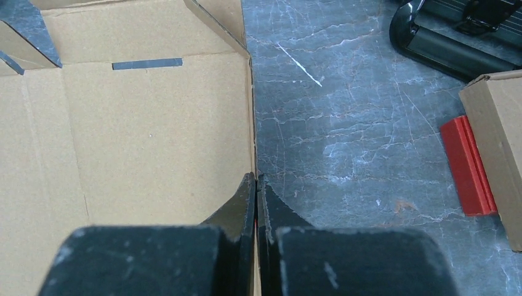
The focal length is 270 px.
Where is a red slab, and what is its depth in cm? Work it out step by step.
Position in the image: (475, 195)
Opposite edges: (451, 120), (481, 215)
Apparent size = √((481 − 451)² + (215 − 120)²) = 100 px
Real size ≈ 7.9 cm
Depth = focal length × real size ÷ apparent size = 270 × 7.9 ÷ 100 = 21.3 cm
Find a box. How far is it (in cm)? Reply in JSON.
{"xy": [127, 134], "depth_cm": 18.5}
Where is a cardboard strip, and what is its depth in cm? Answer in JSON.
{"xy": [16, 47], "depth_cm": 17.0}
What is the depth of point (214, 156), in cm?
17.4
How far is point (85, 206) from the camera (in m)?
0.20
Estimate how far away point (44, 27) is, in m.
0.31
